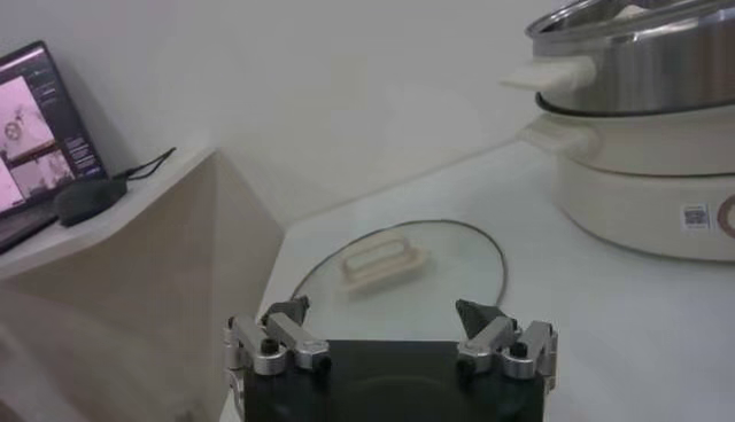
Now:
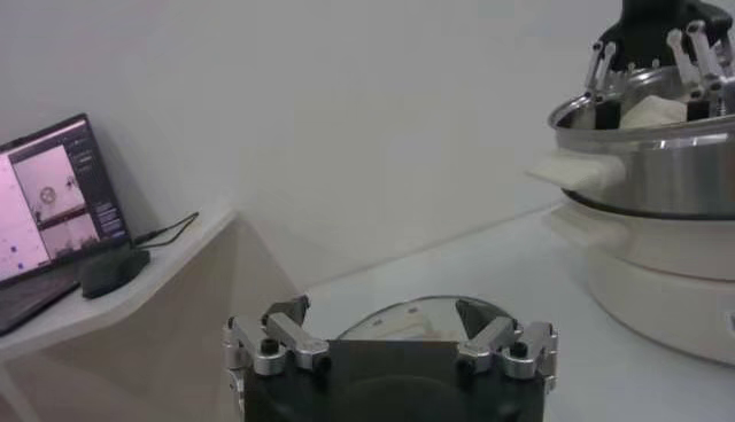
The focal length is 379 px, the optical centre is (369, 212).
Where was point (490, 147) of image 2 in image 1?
[471, 74]
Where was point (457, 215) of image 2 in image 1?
[438, 145]
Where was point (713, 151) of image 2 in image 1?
[682, 39]
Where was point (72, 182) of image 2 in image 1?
[38, 118]
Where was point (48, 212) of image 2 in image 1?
[16, 150]
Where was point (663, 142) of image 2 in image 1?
[636, 35]
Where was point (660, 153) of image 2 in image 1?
[632, 46]
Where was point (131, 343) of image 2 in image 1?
[118, 282]
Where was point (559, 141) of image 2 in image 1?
[535, 50]
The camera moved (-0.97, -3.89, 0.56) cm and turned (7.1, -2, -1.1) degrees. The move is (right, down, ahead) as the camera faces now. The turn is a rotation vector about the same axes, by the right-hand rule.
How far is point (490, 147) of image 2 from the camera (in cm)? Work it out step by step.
In image 1: (471, 74)
Lens distortion: small
Without the rotation = (471, 74) rotated by (-7.1, 2, 1.1) degrees = (484, 126)
Parallax in y = 126 - 147 = -21 px
Pixels from centre = 126 - 212 = -86 px
Depth = (focal length * move down - pixels from centre * move ahead) / parallax = (379 * (-3.89) - (-86) * 0.56) / (-21) = (-1474.31 - (-48.16)) / (-21) = -1426.15 / (-21) = 67.9 cm
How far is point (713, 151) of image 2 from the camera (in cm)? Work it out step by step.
In image 1: (682, 39)
Lens distortion: small
Without the rotation = (682, 39) rotated by (-7.1, 2, 1.1) degrees = (692, 95)
Parallax in y = 95 - 151 = -56 px
Pixels from centre = 95 - 212 = -117 px
Depth = (focal length * move down - pixels from centre * move ahead) / parallax = (379 * (-3.89) - (-117) * 0.56) / (-56) = (-1474.31 - (-65.52)) / (-56) = -1408.79 / (-56) = 25.2 cm
